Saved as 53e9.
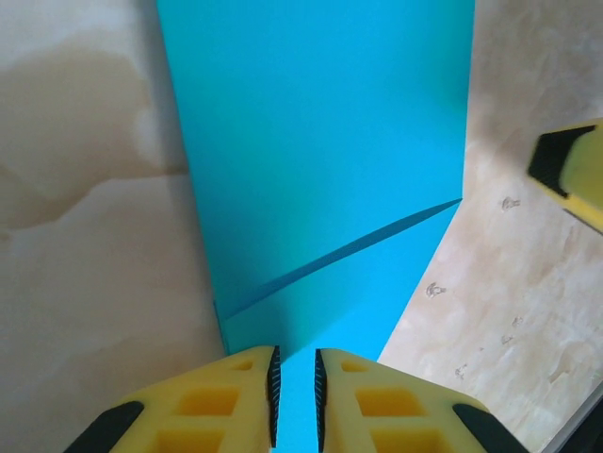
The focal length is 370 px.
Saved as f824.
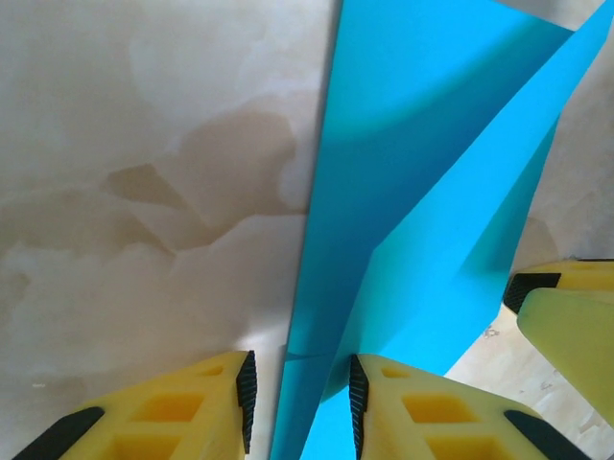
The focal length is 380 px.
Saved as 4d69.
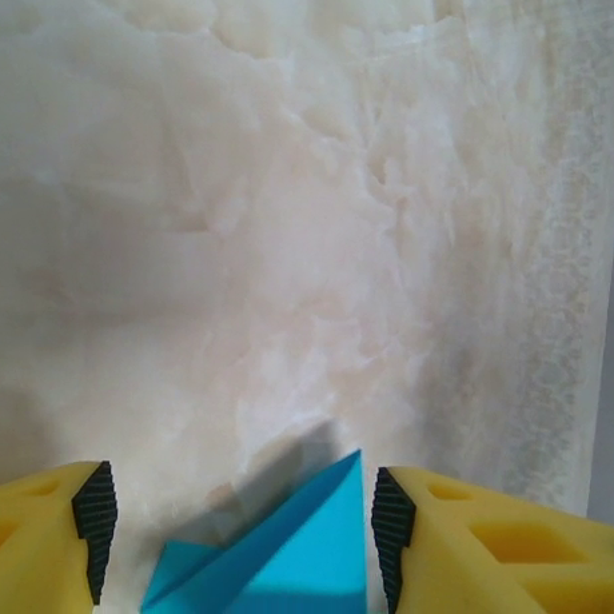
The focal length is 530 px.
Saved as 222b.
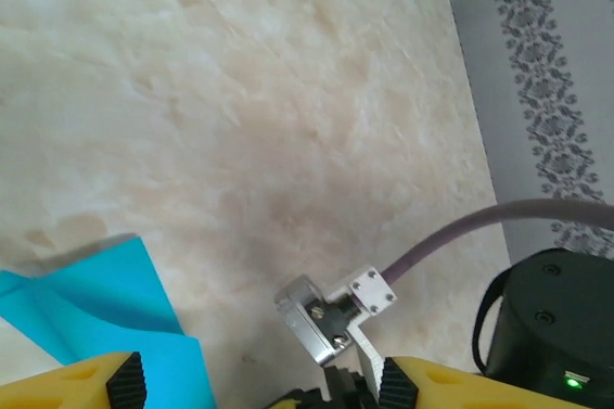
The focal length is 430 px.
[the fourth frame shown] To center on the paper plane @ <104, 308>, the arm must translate left.
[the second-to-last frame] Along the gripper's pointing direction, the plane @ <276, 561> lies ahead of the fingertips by 19mm.
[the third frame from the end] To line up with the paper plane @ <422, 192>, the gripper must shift right.
